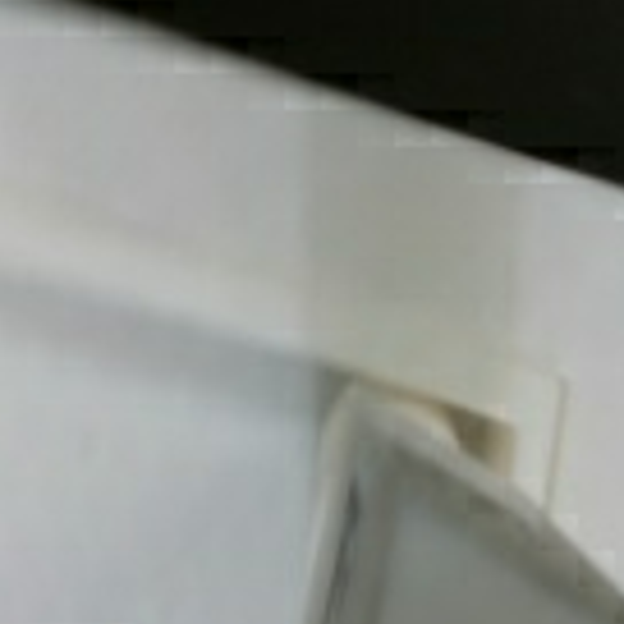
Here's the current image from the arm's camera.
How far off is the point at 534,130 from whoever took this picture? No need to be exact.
15 centimetres
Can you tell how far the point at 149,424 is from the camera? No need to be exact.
16 centimetres
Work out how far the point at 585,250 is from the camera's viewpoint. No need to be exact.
13 centimetres
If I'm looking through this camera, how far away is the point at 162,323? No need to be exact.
16 centimetres
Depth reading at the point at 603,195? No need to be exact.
12 centimetres
